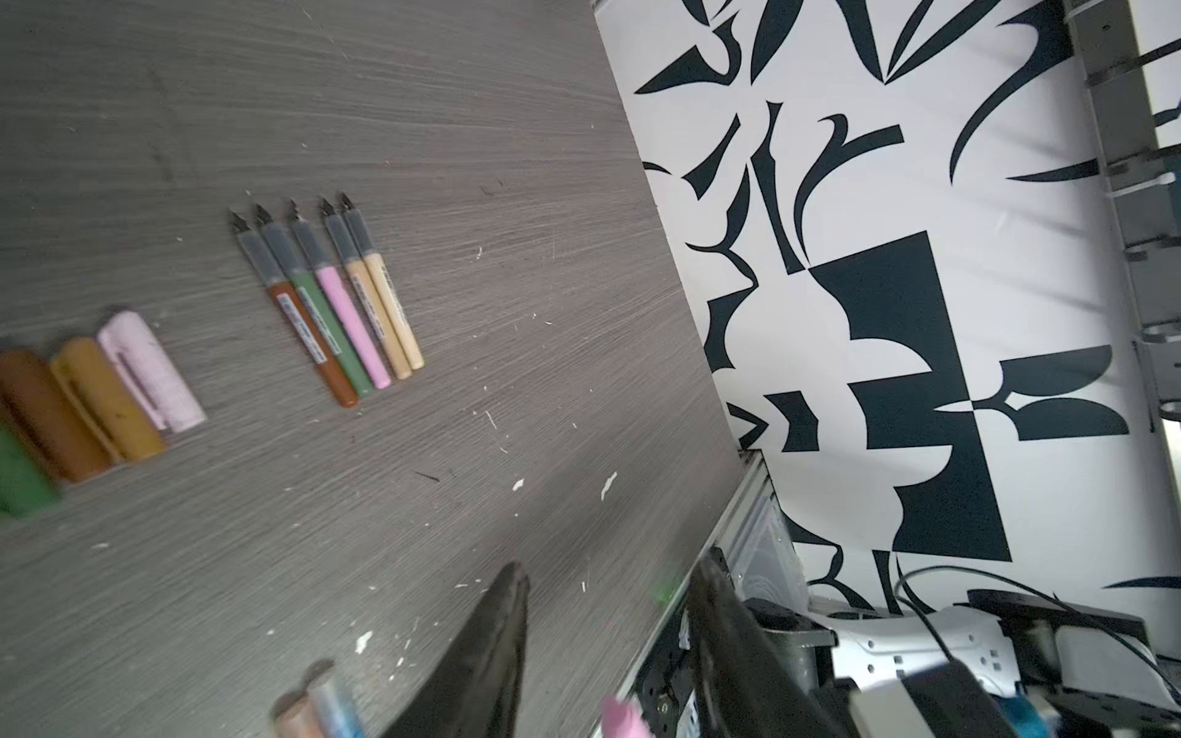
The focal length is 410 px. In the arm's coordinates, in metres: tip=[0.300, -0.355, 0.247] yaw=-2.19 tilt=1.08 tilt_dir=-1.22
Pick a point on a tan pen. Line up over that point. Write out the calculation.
Tan pen: pixel (354, 267)
Going straight down, the gripper lands at: (315, 546)
Offset right in the picture ≈ -0.015 m (as if seen from straight overhead; perspective puts the point's pixel right of the landing spot)
Offset up in the picture ≈ 0.162 m
Picture right, in the arm's axes = (cos(yaw), sin(yaw)) = (cos(-2.19), sin(-2.19)) = (-0.580, -0.814)
Picture up, in the arm's axes = (-sin(yaw), cos(yaw)) = (0.814, -0.580)
Move = offset right × picture right + offset up × picture up = -0.015 × (-0.580, -0.814) + 0.162 × (0.814, -0.580) = (0.141, -0.082) m
Target = tip + move = (0.300, -0.355) + (0.141, -0.082) = (0.441, -0.437) m
Distance to move = √(0.141² + (-0.082)²) = 0.163 m
Lined up before the move (within 0.02 m)? 0.163 ≥ 0.02, so no
